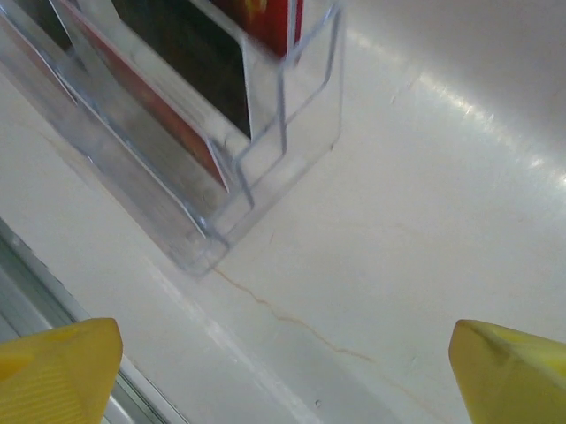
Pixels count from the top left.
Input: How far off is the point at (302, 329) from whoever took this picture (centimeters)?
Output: It's 16.9 centimeters away.
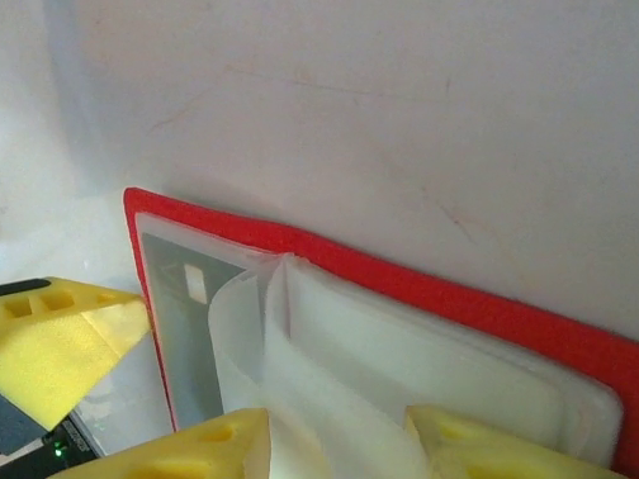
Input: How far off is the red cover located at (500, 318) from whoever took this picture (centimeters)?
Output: It's 8.2 centimeters away.
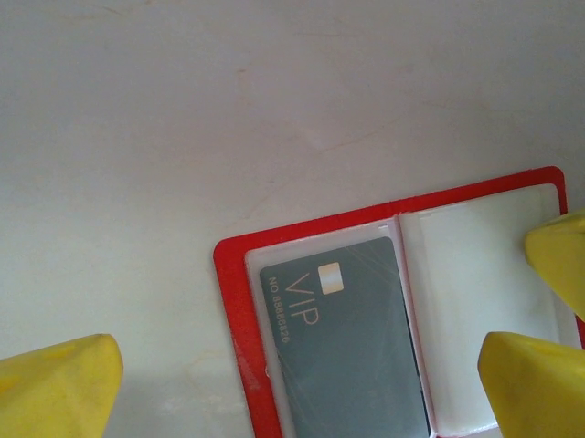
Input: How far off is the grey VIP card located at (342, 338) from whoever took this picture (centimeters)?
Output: It's 14.7 centimeters away.
